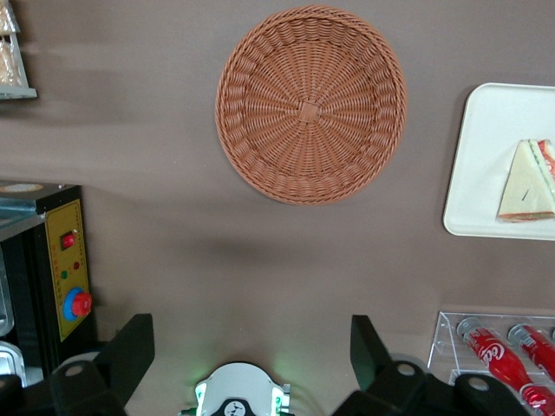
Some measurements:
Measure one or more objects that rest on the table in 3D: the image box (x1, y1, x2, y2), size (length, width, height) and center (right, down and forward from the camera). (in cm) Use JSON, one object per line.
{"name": "round wicker basket", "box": [215, 6, 406, 205], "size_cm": [28.4, 28.2, 5.7], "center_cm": [5.0, -15.3, 54.3]}

